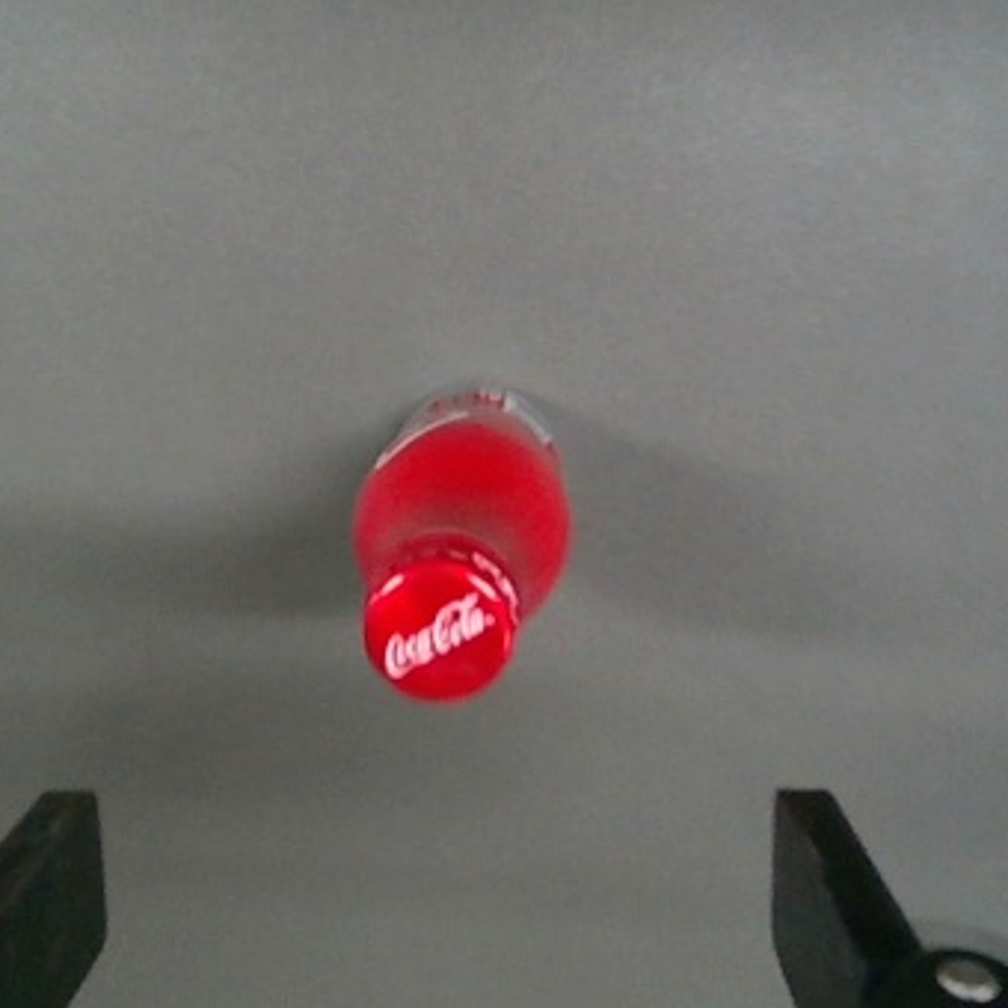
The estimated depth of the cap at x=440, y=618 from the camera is 7.8 inches.
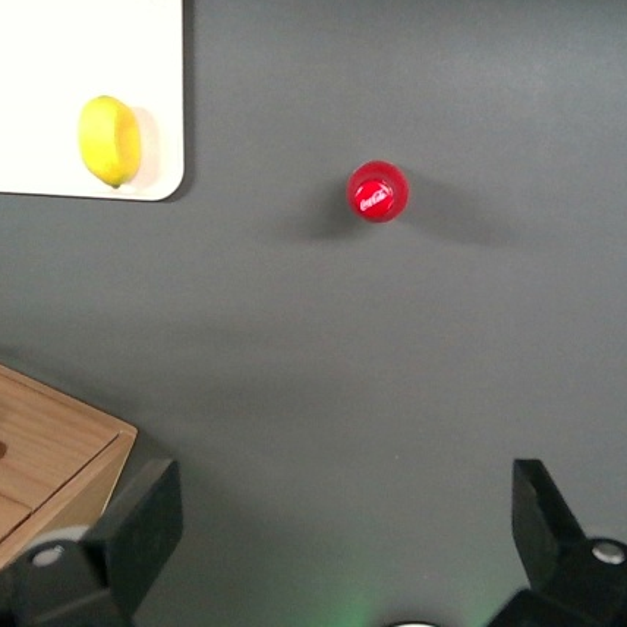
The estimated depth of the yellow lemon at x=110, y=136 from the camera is 20.2 inches.
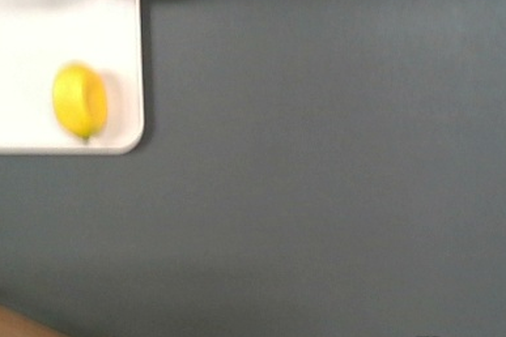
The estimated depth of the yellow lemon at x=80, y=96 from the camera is 20.8 inches.
